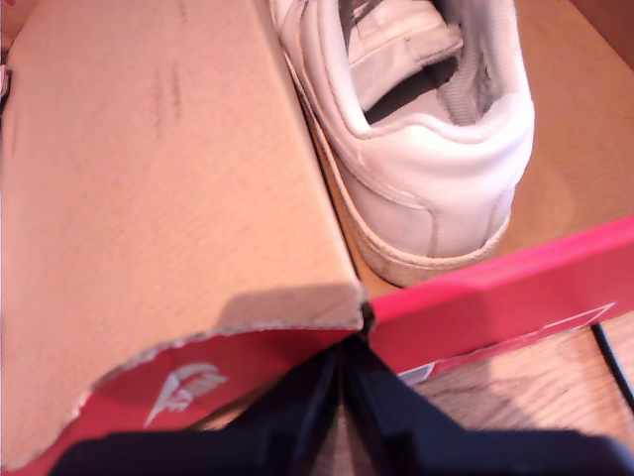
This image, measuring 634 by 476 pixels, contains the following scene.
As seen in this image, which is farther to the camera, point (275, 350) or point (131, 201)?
point (131, 201)

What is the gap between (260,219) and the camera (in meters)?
0.12

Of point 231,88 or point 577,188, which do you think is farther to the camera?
point 577,188

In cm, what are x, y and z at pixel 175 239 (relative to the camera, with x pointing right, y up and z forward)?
(-4.5, 0.2, 13.3)

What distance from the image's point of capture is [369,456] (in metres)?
0.09

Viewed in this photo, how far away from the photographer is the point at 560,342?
0.20 meters

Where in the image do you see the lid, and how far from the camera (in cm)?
[149, 178], 15.0 cm

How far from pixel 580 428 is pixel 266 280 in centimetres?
15.5

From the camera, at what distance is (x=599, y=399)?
190 mm

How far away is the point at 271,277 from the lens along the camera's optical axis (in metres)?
0.11

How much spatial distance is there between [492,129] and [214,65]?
0.294ft

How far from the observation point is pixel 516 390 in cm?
19.4

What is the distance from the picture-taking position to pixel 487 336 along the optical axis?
0.498 ft

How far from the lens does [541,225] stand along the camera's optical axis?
209 millimetres

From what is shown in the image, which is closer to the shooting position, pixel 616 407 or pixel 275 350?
pixel 275 350

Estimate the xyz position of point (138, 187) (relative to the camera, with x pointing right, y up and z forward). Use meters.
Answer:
(-0.064, 0.020, 0.152)

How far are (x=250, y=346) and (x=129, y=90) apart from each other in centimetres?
12.8

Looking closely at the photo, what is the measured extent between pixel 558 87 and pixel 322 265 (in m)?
0.21
